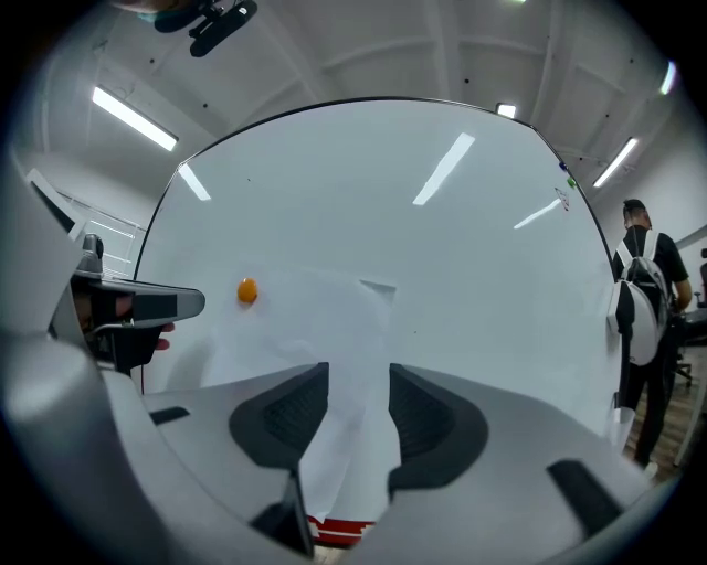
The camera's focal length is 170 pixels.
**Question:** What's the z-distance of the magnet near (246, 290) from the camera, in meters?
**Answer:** 0.187 m

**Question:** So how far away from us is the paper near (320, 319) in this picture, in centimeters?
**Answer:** 17.1 cm

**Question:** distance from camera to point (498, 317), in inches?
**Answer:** 6.0 in

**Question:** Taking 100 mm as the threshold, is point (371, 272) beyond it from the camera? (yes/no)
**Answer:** Yes

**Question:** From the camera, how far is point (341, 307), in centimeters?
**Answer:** 17.3 cm

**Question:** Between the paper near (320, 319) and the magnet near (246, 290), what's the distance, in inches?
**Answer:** 4.1 in

